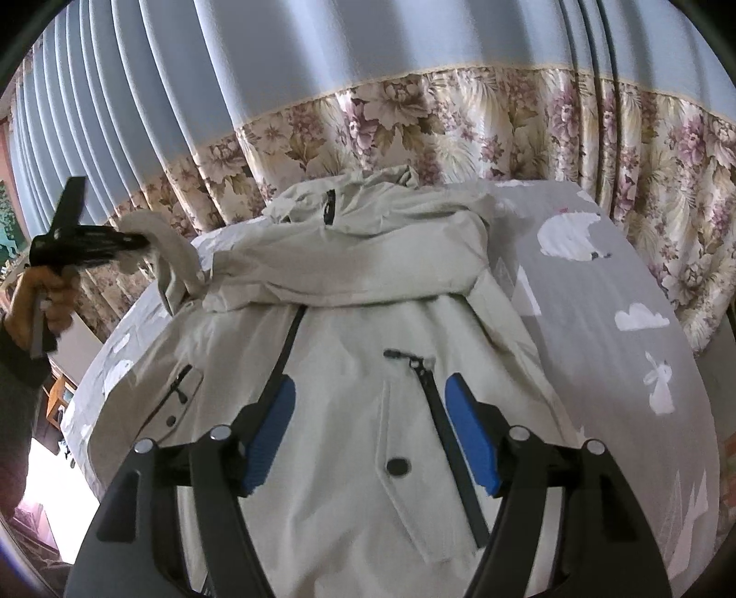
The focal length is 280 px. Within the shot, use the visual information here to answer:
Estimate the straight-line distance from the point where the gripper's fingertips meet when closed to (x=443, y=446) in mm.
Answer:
91

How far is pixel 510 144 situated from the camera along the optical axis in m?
0.483

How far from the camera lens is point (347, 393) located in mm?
224

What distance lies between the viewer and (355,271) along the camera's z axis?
1.048 ft

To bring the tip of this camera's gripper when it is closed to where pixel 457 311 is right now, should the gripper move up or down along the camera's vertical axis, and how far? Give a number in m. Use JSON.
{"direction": "up", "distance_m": 0.029}

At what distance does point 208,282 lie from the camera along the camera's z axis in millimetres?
361

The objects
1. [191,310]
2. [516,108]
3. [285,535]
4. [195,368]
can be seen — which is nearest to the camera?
[285,535]

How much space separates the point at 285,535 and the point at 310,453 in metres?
0.069

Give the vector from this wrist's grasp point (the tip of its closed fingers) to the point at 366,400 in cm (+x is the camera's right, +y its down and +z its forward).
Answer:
(-0.3, 4.1, 8.6)

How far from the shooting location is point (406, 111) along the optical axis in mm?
517

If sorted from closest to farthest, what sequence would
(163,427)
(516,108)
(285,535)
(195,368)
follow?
(285,535)
(163,427)
(195,368)
(516,108)

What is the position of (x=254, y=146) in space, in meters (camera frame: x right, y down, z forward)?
(-0.261, -0.358, 0.538)

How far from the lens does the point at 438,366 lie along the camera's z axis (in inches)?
8.76

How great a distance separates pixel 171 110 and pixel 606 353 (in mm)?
1011

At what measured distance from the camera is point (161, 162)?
58.4 cm

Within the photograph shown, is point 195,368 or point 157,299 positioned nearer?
point 195,368

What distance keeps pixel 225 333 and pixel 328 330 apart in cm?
14.6

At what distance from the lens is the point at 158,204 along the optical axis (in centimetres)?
70.5

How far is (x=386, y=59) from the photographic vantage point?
0.421m

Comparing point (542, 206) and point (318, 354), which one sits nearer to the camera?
point (318, 354)

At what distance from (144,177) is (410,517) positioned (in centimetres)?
103.9

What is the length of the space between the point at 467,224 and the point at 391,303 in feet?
0.394

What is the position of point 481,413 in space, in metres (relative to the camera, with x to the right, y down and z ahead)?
(0.039, 0.038, 0.086)

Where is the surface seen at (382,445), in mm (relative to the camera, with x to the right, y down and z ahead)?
(10, 102, 183)

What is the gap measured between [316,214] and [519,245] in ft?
1.037

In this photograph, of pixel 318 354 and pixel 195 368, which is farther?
pixel 195 368

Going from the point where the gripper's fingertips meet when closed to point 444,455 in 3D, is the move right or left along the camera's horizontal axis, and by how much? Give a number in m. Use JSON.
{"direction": "right", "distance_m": 0.050}
